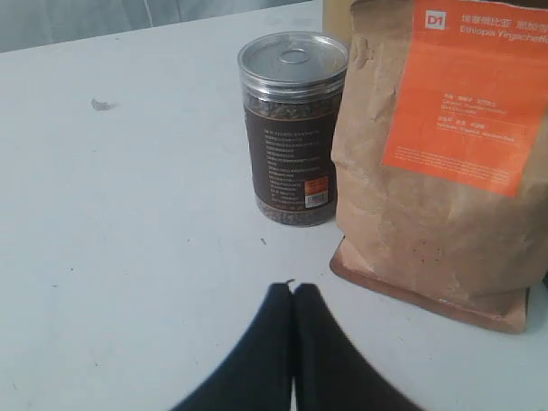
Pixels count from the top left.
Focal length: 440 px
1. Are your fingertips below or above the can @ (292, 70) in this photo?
below
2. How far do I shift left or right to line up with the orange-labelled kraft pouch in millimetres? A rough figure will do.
right by 79 millimeters
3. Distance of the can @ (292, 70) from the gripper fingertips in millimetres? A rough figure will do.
189 millimeters
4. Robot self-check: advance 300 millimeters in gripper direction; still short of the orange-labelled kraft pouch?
no
